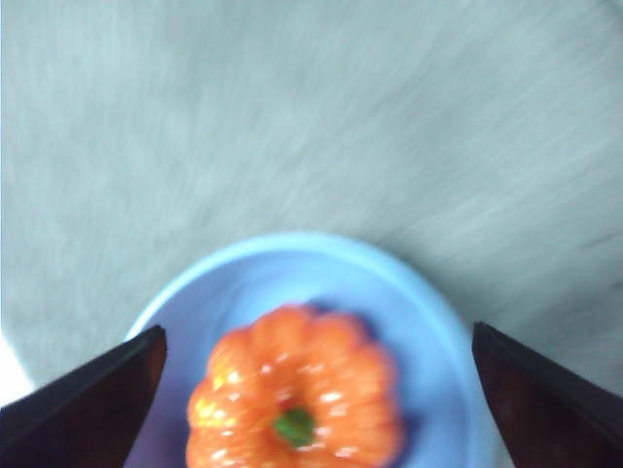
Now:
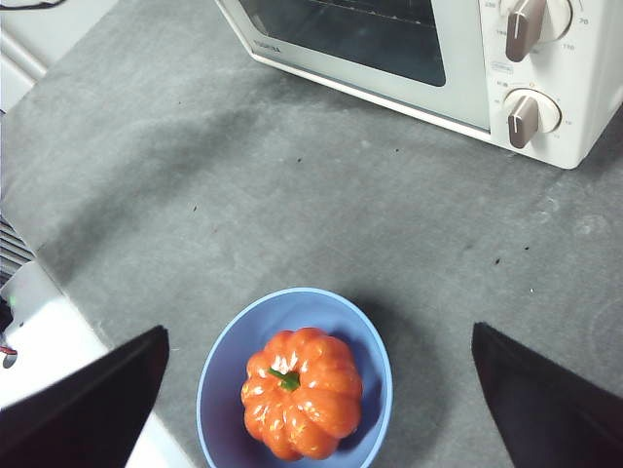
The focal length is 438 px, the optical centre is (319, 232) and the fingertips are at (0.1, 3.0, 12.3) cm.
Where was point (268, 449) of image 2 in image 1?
out of view
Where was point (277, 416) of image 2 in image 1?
out of view
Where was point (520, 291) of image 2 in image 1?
out of view
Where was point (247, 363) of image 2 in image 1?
[208, 360]
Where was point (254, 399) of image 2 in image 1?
[218, 435]
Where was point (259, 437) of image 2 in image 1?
out of view
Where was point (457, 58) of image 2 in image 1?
out of view
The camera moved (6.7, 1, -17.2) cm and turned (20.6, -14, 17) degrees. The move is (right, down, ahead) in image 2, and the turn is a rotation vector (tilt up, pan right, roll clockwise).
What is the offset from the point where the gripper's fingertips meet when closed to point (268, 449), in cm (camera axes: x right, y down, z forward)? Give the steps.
In image 1: out of view, so can't triangulate
Estimated depth ≈ 31.0 cm
Right of the camera = (x - centre x) * depth / focal length = (268 - 319) * 31.0 / 438 = -3.6 cm
Down from the camera = (y - centre y) * depth / focal length = (449 - 232) * 31.0 / 438 = 15.4 cm
From the fingertips = (right, down, depth) - fingertips = (-3.6, 15.4, 31.0) - (0.1, 3.0, 12.3) = (-3.7, 12.4, 18.7) cm
Is that point where the fingertips would close? no
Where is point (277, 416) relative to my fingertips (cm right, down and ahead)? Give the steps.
In image 1: out of view, so can't triangulate
Estimated depth ≈ 27.2 cm
Right of the camera = (x - centre x) * depth / focal length = (277 - 319) * 27.2 / 438 = -2.6 cm
Down from the camera = (y - centre y) * depth / focal length = (416 - 232) * 27.2 / 438 = 11.4 cm
From the fingertips = (right, down, depth) - fingertips = (-2.6, 11.4, 27.2) - (0.1, 3.0, 12.3) = (-2.7, 8.4, 14.9) cm
Is that point where the fingertips would close? no
